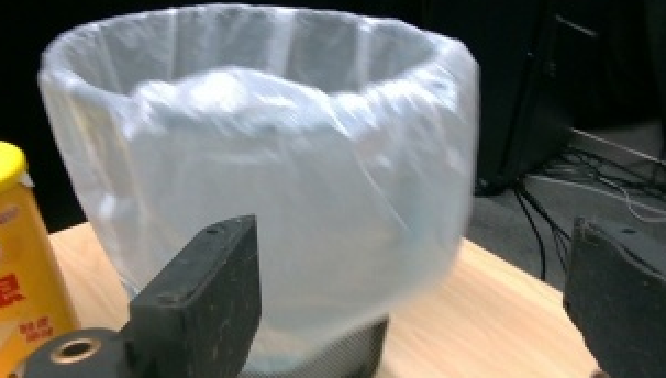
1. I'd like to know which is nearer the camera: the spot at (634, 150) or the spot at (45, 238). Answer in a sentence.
In the depth comparison of the spot at (634, 150) and the spot at (45, 238), the closer one is the spot at (45, 238).
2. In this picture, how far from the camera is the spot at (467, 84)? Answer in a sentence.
Looking through the camera, the spot at (467, 84) is about 26.0 centimeters away.
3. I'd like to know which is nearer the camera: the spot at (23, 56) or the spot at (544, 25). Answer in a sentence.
Looking at the spot at (23, 56) and the spot at (544, 25), what sits nearer the lens is the spot at (23, 56).
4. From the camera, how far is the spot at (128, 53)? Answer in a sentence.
The spot at (128, 53) appears at a camera distance of 34.1 centimeters.
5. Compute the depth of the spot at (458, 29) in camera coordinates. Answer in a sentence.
The estimated depth of the spot at (458, 29) from the camera is 161.2 centimeters.
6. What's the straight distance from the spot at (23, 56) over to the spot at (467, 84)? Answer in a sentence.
A string stretched from the spot at (23, 56) to the spot at (467, 84) would measure 114.0 centimeters.
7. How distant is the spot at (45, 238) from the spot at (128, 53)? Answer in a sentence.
The vector from the spot at (128, 53) to the spot at (45, 238) has a length of 13.4 centimeters.
